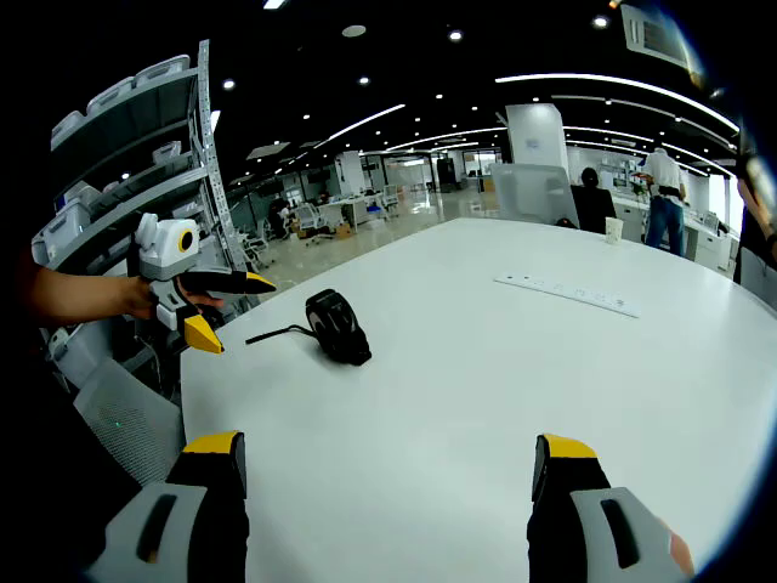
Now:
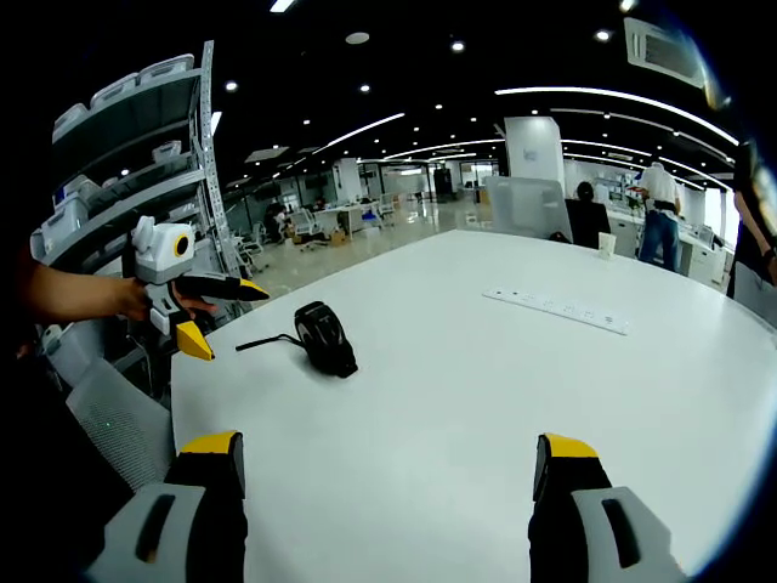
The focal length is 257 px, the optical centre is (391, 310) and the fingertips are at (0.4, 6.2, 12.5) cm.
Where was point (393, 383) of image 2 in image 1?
[407, 369]
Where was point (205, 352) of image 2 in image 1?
[215, 345]
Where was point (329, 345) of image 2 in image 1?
[342, 332]
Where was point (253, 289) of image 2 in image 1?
[259, 282]
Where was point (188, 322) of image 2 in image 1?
[196, 316]
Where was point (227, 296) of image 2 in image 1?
[234, 291]
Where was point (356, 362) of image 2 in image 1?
[369, 349]
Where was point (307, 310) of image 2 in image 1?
[319, 298]
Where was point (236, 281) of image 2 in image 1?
[242, 274]
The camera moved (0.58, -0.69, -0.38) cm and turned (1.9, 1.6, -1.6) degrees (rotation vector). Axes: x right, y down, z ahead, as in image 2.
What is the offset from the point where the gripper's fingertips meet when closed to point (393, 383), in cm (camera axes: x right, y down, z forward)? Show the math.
In image 1: (407, 369)
Lens distortion: small
Without the rotation = (407, 369) rotated by (-1.9, -1.6, 1.6) degrees = (398, 378)
Disparity in x = 398 − 393 = 5 px, too small to triangulate
Depth ≈ 30.6 cm
Right of the camera ≈ 0.3 cm
Down from the camera ≈ 8.9 cm
From the fingertips = (right, down, depth) − fingertips = (0.3, 8.9, 30.6) − (0.4, 6.2, 12.5) = (-0.1, 2.7, 18.1) cm
Between the fingers? no
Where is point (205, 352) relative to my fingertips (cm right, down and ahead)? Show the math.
In image 1: (215, 345)
Lens distortion: too large to triangulate
Depth ≈ 18.7 cm
Right of the camera ≈ -16.8 cm
Down from the camera ≈ 3.9 cm
From the fingertips = (right, down, depth) − fingertips = (-16.8, 3.9, 18.7) − (0.4, 6.2, 12.5) = (-17.2, -2.3, 6.2) cm
Between the fingers? no
